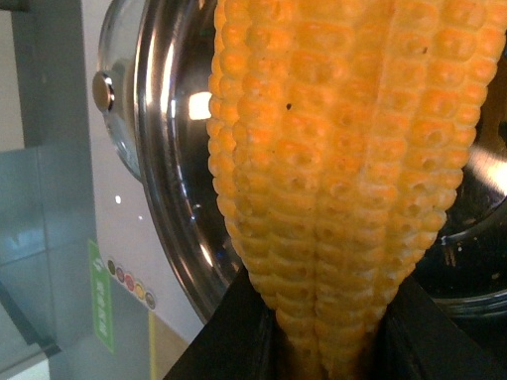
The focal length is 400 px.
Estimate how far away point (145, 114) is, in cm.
20.0
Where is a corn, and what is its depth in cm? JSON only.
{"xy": [352, 132], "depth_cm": 6.0}
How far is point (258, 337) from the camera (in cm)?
6.2
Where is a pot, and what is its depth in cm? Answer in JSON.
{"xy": [172, 153], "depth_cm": 20.2}
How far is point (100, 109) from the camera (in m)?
0.405
